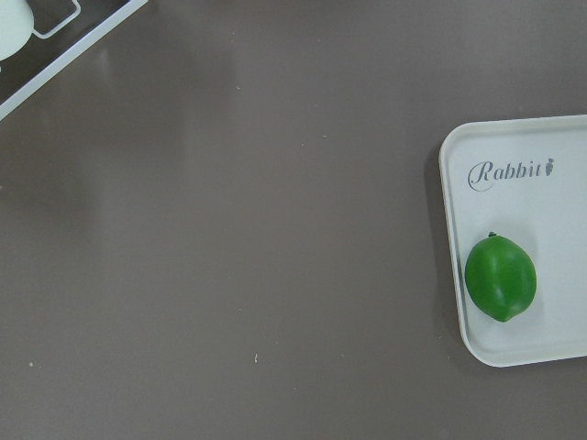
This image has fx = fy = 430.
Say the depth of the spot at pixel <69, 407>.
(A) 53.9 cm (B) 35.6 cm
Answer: B
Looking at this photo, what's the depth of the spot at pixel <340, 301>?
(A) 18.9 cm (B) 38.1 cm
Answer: B
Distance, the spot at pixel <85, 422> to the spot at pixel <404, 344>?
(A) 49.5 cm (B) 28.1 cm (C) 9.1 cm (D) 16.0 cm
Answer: B
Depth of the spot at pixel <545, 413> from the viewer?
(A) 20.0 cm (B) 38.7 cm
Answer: B
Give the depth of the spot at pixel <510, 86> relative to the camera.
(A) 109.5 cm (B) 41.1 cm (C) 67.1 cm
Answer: B
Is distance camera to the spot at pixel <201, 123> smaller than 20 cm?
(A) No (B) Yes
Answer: A
